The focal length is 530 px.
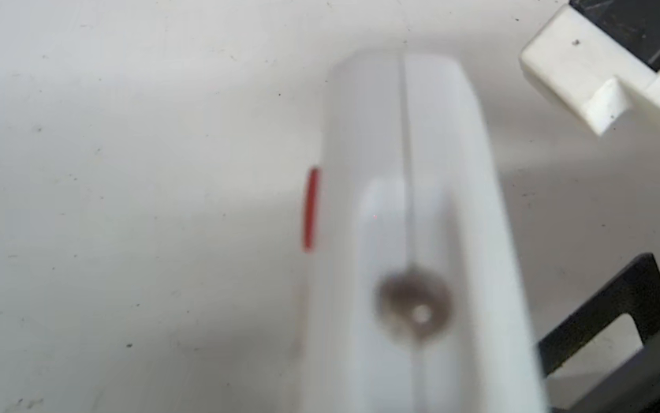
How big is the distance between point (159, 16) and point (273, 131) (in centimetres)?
9.9

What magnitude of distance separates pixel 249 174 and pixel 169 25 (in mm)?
105

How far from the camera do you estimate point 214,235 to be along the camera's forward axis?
24.0 cm

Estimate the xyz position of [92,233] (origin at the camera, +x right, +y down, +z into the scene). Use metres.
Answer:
(-0.095, 0.007, 0.232)

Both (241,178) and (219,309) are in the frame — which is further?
(241,178)

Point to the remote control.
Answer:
(412, 325)

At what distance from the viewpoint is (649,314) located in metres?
0.188

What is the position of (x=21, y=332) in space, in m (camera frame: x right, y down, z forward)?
(-0.106, 0.038, 0.209)

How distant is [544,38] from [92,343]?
18.2 centimetres

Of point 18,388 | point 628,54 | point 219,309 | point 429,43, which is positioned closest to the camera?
point 628,54

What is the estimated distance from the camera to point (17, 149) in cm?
24.4

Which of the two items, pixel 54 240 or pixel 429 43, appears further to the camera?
pixel 429 43

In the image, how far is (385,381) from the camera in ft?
0.235

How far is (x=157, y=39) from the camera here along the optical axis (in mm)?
292

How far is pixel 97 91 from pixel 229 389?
0.148 metres

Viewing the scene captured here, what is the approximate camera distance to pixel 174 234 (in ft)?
0.778

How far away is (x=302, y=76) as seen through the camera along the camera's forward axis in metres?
0.298

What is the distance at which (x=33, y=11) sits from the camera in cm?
28.6
